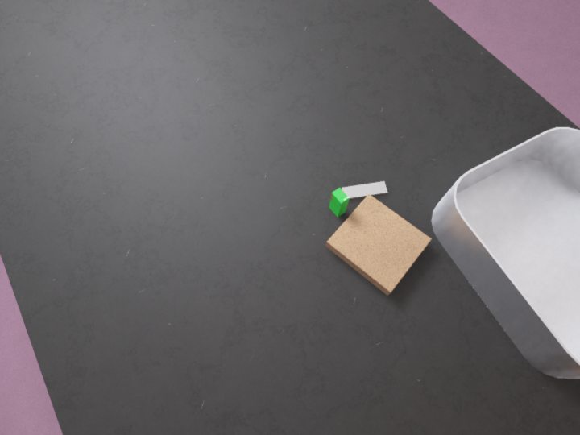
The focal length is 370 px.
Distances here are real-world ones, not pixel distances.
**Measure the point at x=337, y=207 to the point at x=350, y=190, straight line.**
55 millimeters.

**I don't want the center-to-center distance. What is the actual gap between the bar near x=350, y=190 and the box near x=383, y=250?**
5 millimeters.

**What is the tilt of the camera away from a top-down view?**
23 degrees.

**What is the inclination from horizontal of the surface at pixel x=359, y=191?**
0 degrees.

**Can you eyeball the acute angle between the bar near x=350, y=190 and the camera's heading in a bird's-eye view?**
82 degrees.

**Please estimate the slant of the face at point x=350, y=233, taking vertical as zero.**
90 degrees.

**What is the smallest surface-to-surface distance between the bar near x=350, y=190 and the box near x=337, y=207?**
13 millimeters.

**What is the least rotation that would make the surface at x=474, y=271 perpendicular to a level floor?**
0 degrees.

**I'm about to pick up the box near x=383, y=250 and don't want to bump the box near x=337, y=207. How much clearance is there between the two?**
13 millimeters.

